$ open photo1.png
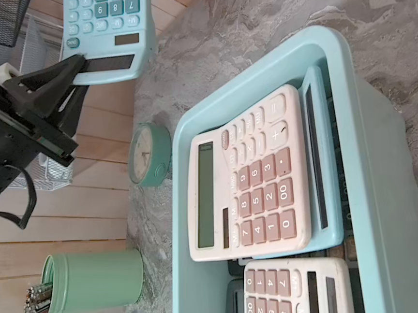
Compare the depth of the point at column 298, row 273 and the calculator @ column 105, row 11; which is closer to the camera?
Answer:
The point at column 298, row 273.
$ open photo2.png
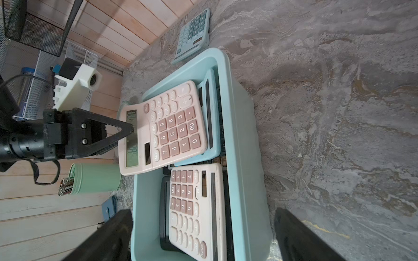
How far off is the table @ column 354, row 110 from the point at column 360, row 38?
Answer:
101 mm.
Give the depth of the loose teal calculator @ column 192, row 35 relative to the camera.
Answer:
452 mm.
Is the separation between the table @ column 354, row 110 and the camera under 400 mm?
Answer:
Yep.
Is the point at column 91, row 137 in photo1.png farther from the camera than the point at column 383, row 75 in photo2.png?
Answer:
Yep.
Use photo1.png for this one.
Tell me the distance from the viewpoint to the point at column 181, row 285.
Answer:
318 mm.
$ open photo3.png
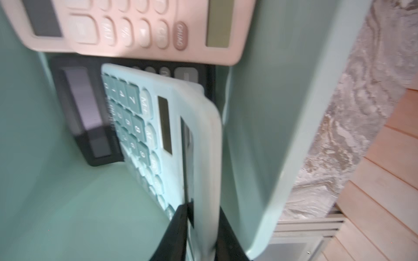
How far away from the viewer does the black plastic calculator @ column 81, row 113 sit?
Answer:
142 mm.
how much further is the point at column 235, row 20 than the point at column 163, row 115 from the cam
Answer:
21 mm.
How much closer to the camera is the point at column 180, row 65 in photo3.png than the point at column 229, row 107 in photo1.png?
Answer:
184 mm.
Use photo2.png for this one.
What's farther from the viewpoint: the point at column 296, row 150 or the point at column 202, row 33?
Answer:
The point at column 202, row 33.
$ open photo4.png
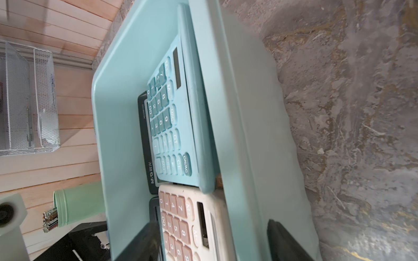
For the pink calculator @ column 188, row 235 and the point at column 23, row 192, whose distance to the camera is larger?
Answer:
The point at column 23, row 192.
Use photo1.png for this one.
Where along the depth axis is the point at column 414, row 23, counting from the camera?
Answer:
287 mm.
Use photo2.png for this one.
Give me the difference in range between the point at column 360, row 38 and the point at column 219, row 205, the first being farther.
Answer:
42 mm.
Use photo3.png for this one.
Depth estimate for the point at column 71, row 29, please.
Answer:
108 mm.
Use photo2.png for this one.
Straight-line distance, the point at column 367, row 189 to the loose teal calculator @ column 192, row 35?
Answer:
480 mm.
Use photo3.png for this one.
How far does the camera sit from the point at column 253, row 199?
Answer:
115 mm.
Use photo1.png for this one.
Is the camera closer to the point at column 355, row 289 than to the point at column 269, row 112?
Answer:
Yep.
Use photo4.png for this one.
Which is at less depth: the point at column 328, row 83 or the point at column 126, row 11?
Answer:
The point at column 328, row 83.
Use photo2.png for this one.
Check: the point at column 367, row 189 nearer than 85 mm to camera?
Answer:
Nope.
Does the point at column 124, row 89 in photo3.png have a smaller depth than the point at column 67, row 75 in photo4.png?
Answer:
Yep.
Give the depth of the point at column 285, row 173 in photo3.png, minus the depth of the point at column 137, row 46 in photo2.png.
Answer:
-636 mm.
